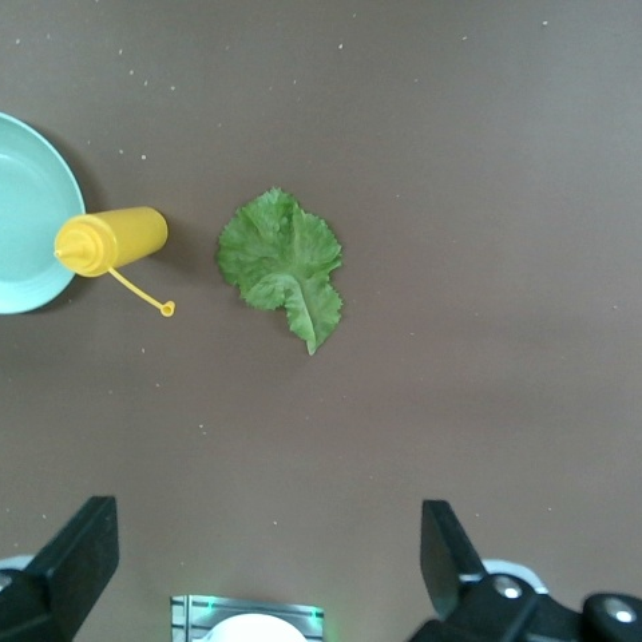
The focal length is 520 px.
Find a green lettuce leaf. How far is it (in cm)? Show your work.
Position in the image: (280, 250)
Edge pixels: (233, 220), (340, 306)
Apparent span = √((340 - 233)² + (306 - 220)²) = 137 px
Real span ≈ 14.1 cm
Distance from the camera = focal length · real span / apparent span = 520 · 14.1 / 137 = 53.5 cm
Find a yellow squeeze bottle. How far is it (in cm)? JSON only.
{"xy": [95, 244], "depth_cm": 38.5}
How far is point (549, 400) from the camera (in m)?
0.57
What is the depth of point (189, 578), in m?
0.65
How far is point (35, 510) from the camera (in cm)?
62.9
